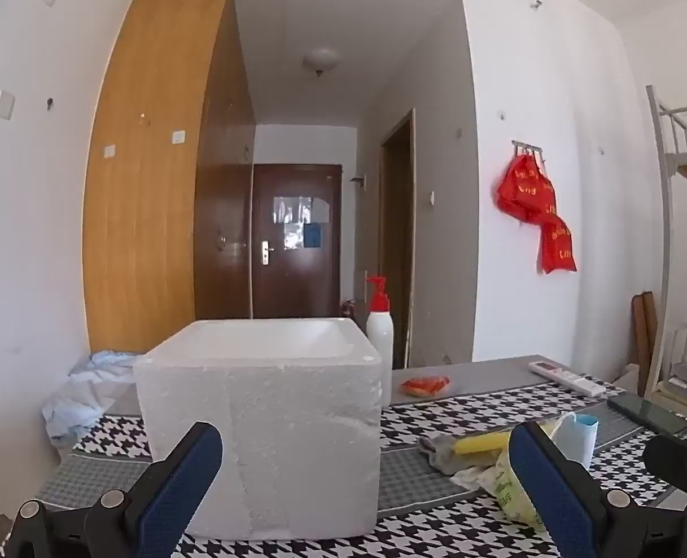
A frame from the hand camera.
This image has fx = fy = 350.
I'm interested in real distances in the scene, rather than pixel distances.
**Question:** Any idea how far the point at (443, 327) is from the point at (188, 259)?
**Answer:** around 1.36 m

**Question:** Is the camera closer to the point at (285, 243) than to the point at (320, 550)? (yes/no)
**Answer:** no

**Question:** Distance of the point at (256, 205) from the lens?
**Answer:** around 3.87 m

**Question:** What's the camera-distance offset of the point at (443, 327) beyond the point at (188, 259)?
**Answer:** around 0.46 m

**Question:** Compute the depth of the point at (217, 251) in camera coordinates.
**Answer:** around 1.98 m

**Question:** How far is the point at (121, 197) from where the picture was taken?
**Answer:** around 1.32 m

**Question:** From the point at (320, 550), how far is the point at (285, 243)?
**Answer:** around 3.85 m

